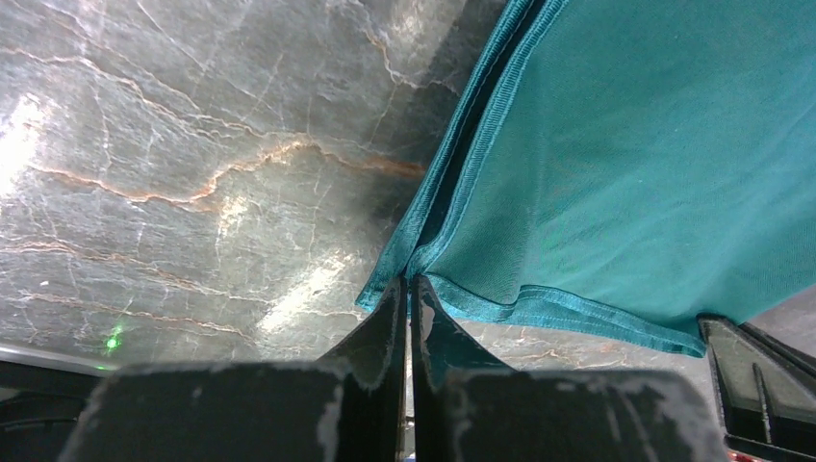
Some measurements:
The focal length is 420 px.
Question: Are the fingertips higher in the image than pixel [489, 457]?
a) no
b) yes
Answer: b

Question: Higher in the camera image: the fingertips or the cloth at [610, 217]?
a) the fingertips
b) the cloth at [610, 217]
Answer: b

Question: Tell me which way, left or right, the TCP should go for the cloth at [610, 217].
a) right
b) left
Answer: a

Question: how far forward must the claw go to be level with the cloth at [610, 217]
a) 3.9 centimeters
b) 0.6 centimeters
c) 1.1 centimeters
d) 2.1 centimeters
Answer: a

